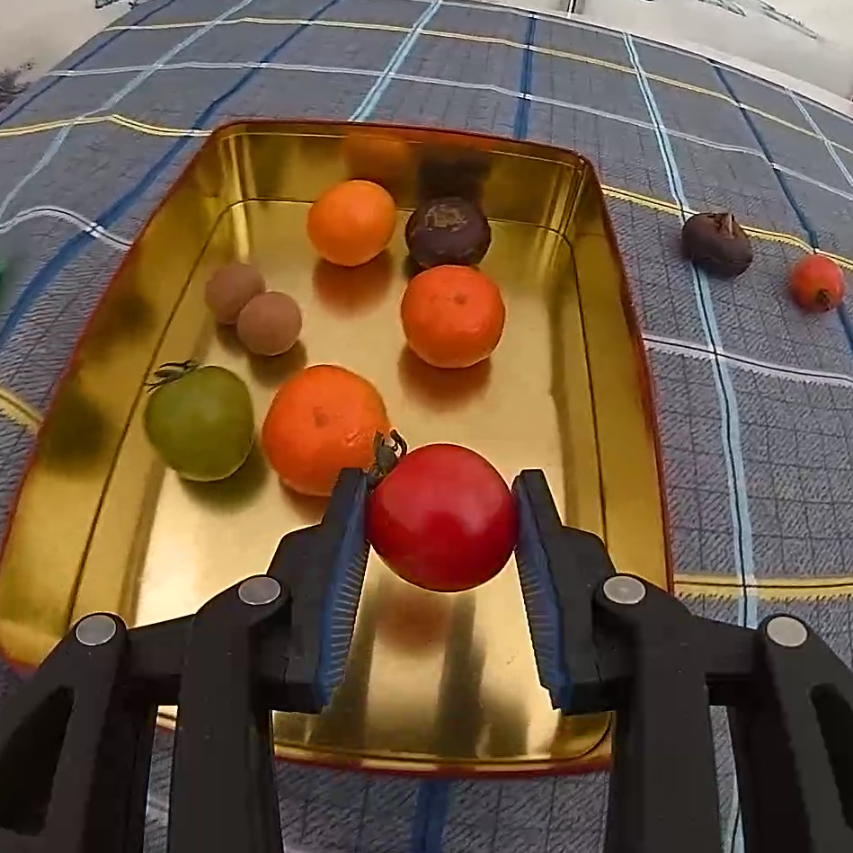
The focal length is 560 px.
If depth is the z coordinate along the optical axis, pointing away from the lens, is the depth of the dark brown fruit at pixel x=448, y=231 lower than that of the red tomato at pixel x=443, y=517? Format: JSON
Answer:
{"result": "no"}
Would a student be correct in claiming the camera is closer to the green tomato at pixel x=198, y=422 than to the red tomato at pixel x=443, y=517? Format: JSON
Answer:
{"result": "no"}
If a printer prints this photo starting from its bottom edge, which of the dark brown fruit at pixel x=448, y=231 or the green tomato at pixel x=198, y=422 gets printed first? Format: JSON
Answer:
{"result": "the green tomato"}
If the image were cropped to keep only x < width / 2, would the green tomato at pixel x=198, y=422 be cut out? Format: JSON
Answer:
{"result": "no"}
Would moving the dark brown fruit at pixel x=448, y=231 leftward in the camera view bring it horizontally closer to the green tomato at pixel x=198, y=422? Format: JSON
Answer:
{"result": "yes"}
